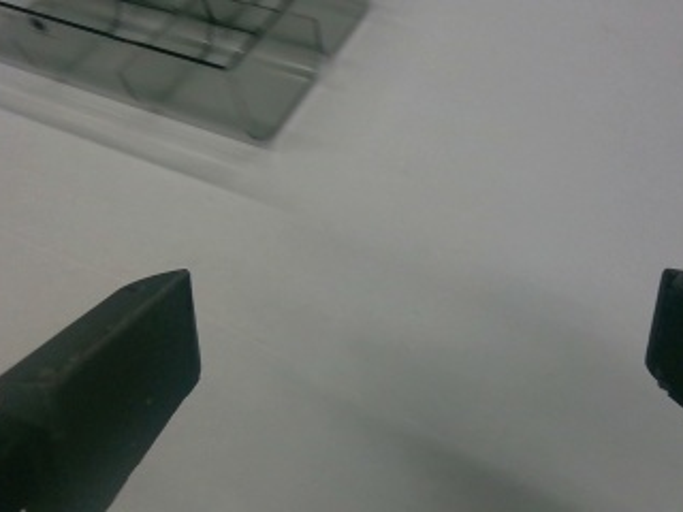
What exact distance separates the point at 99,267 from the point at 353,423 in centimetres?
11.3

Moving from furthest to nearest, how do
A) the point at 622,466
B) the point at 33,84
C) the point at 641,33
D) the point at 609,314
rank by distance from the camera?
the point at 33,84
the point at 641,33
the point at 609,314
the point at 622,466

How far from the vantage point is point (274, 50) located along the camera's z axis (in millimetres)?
232

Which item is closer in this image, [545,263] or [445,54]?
[545,263]

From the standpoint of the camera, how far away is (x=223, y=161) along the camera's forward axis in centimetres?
20.2

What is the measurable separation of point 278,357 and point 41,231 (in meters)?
0.114

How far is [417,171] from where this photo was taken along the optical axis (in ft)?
0.616

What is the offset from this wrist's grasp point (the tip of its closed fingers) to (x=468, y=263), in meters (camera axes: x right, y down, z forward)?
(0.028, -0.004, 0.053)

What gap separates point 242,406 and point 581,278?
12.2 cm

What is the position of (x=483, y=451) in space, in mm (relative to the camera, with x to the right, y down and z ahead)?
(42, 57, 133)

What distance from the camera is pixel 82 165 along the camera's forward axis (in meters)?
0.210

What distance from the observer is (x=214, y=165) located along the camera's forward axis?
201 millimetres

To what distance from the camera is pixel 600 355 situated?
0.142 metres

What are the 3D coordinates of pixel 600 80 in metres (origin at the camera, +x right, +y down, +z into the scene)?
(0.119, -0.081, 0.202)

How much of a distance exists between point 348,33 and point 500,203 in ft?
0.418

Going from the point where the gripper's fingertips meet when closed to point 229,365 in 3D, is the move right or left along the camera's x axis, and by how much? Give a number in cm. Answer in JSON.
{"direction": "left", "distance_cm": 5.4}

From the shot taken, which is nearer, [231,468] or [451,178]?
[231,468]

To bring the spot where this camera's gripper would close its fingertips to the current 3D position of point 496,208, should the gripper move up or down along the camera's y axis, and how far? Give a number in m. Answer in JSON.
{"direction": "up", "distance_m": 0.025}

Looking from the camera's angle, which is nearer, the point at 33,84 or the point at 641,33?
the point at 641,33

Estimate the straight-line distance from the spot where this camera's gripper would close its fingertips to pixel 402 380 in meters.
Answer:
0.048

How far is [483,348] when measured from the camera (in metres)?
0.148

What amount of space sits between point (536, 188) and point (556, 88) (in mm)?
60

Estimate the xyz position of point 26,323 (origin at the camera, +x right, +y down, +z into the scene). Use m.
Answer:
(-0.111, 0.024, 0.173)

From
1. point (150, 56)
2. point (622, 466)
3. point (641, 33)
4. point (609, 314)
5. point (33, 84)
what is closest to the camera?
point (622, 466)

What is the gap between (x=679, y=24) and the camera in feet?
0.708

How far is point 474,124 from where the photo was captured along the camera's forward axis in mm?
197

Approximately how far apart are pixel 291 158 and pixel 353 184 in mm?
30
